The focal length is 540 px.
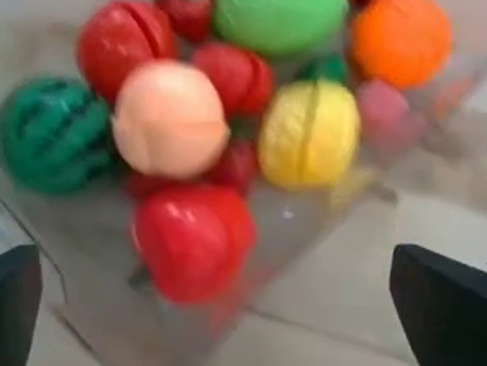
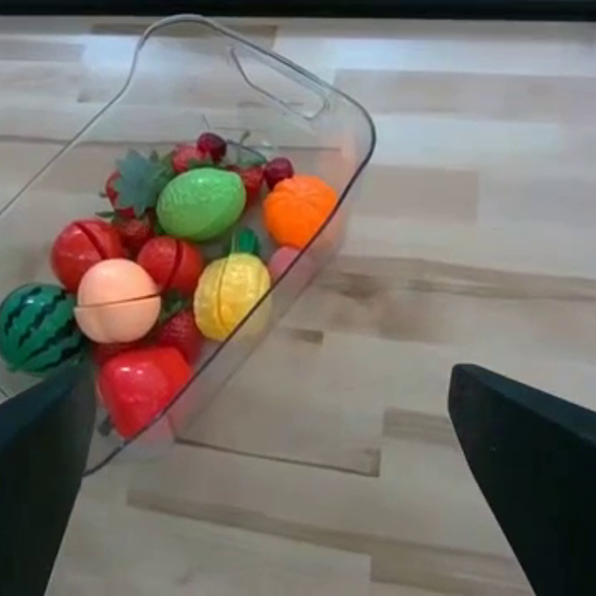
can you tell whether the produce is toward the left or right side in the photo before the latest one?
left
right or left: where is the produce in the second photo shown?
left
